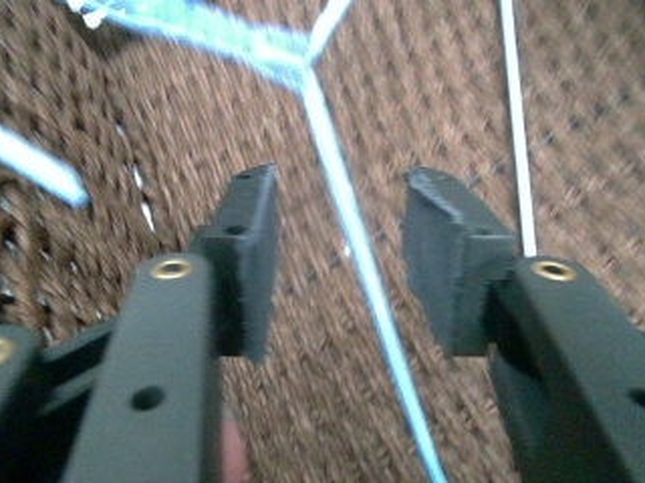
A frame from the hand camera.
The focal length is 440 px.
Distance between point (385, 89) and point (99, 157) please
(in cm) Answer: They're about 13.1 cm apart.
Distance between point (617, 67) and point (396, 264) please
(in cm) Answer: They're about 13.0 cm apart.
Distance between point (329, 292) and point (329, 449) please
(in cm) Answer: They're about 6.1 cm apart.
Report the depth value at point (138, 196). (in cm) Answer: Point (138, 196) sits about 20.1 cm away.
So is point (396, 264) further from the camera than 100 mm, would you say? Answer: Yes
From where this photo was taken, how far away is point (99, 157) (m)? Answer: It's about 0.178 m away.
